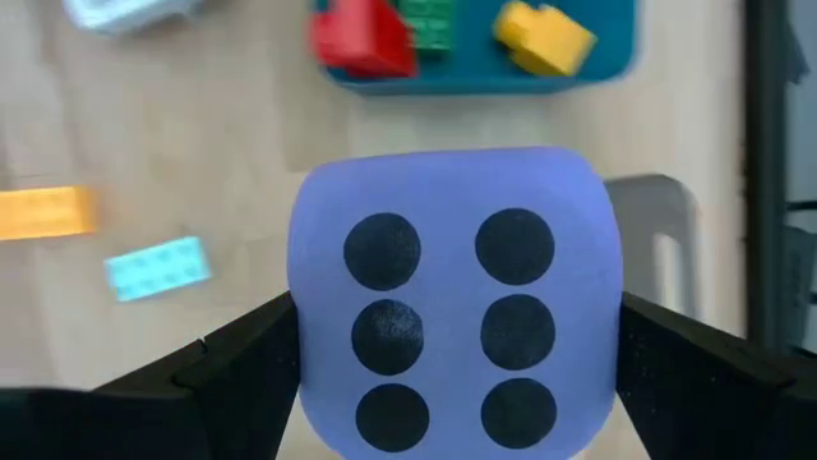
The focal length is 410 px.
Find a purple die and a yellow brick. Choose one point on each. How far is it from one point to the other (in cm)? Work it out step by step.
Purple die: pixel (455, 261), depth: about 8.6 cm
Yellow brick: pixel (44, 212), depth: about 26.6 cm
Gap in the image plane: about 24.9 cm
Depth gap = 26.6 - 8.6 = 18.0 cm
Total distance = sqrt(gap in the image plane^2 + depth gap^2) = sqrt(24.9^2 + 18.0^2) = 30.7 cm
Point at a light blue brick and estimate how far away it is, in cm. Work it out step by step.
Position in the image: (157, 268)
Edge pixels: (109, 283), (204, 255)
Span in pixels = sqrt((204 - 109)^2 + (283 - 255)^2) = 99 px
Real span: about 7.4 cm
Distance = focal length * real span / span in pixels = 410 * 7.4 / 99 = 30.6 cm
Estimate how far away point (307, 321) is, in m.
0.090
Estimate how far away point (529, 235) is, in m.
0.086
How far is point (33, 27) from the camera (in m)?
0.272
